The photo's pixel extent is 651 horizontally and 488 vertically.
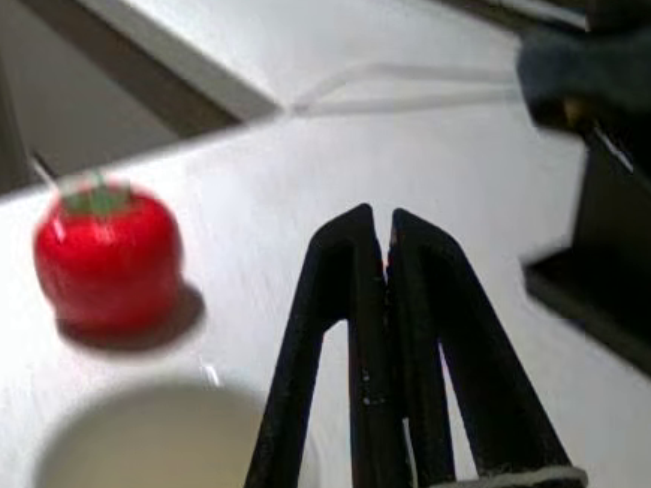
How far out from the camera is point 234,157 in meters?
0.653

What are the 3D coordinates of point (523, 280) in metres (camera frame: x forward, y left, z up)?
(0.541, -0.109, -0.021)

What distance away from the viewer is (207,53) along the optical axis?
0.810m

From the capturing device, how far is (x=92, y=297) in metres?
0.476

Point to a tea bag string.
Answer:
(500, 482)

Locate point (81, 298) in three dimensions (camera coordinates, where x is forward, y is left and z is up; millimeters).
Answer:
(479, 120, -27)

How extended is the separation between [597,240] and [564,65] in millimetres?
228

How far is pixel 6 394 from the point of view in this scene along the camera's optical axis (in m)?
0.466

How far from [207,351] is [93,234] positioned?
0.262 ft

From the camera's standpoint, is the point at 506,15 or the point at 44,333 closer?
the point at 44,333

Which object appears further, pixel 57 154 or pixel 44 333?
pixel 57 154

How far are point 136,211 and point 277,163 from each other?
0.563 ft

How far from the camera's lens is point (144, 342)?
0.492 m

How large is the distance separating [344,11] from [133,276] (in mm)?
470

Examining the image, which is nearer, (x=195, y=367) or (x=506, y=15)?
(x=195, y=367)

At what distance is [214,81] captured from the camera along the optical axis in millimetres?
806

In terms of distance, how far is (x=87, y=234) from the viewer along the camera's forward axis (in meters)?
0.477

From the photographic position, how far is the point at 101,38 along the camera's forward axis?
1066mm
